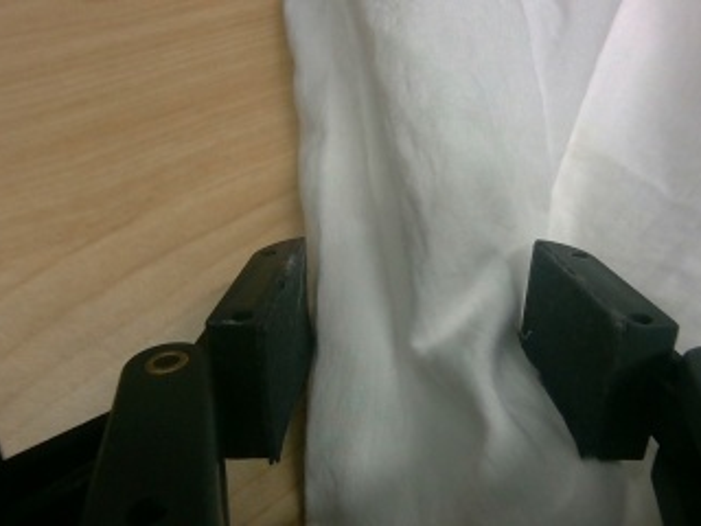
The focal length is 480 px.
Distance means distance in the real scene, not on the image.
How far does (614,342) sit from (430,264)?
0.05 m

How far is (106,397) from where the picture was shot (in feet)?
0.35

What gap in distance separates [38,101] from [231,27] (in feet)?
0.20

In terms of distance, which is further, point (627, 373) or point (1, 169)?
point (1, 169)

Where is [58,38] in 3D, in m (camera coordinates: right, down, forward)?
(-0.091, -0.070, 0.152)

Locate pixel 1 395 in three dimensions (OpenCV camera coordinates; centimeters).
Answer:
(-7.4, 2.8, 10.5)

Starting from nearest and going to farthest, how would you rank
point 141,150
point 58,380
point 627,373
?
point 627,373 < point 58,380 < point 141,150

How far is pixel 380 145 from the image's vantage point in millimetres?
133

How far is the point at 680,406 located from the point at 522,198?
83 millimetres

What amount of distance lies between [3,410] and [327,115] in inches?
4.13

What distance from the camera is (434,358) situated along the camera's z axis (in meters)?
0.10

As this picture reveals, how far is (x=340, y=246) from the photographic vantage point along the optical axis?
119 millimetres

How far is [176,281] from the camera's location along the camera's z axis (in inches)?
4.68

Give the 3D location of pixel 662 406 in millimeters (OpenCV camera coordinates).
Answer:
(48, 22, 70)

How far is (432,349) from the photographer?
104mm

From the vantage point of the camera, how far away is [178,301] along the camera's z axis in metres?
0.12

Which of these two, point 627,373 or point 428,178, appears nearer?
point 627,373

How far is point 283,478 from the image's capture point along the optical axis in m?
0.10

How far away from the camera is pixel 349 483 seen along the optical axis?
95 mm

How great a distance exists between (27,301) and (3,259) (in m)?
0.01

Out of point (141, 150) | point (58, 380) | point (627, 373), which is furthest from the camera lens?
point (141, 150)

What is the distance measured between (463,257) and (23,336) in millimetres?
104
